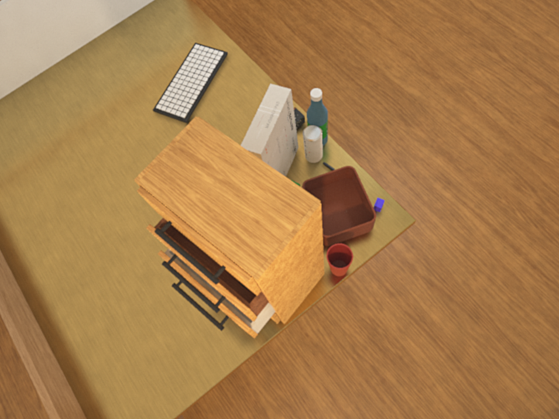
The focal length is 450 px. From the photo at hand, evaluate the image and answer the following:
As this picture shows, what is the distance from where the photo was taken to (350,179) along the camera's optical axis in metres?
1.332

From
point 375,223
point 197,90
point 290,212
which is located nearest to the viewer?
point 290,212

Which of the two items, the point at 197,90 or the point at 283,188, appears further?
the point at 197,90

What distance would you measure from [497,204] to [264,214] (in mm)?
1636

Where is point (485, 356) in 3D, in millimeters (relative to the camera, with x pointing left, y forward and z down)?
(-821, 1840, 588)

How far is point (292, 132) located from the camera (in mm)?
1266

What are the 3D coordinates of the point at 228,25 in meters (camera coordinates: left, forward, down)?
(0.299, 2.645, -1.087)

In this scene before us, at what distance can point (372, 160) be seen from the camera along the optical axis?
2217 millimetres

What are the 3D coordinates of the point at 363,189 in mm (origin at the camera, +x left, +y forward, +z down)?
(-229, 1239, -55)

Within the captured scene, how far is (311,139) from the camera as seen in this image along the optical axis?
49.07 inches

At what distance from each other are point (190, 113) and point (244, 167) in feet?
2.370

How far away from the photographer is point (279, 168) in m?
1.257

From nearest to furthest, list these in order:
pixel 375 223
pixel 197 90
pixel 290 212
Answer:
pixel 290 212, pixel 375 223, pixel 197 90

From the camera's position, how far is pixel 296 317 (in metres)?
1.202

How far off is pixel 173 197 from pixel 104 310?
0.614 m

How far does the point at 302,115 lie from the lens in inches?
54.83

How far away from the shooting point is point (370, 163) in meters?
2.213

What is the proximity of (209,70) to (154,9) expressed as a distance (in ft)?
1.298

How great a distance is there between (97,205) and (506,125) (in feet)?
6.240

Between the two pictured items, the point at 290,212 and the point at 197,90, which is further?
the point at 197,90

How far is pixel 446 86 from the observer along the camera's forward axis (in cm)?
233.3

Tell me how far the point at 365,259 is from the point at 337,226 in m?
0.120

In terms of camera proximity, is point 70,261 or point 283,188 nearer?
point 283,188
